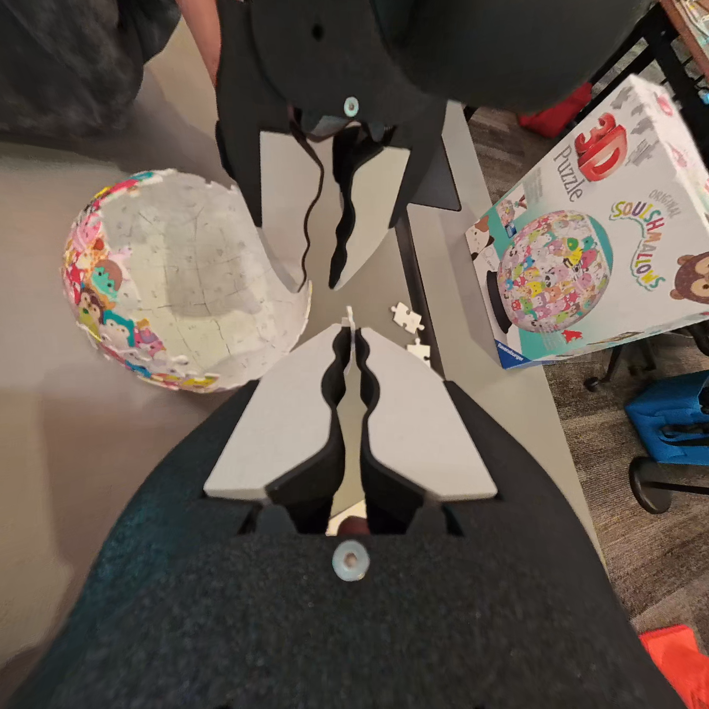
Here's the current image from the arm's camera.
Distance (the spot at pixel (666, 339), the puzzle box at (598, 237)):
233 cm
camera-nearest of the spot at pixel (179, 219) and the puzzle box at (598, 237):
the spot at pixel (179, 219)
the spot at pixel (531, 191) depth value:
31 cm
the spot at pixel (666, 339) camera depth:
183 cm
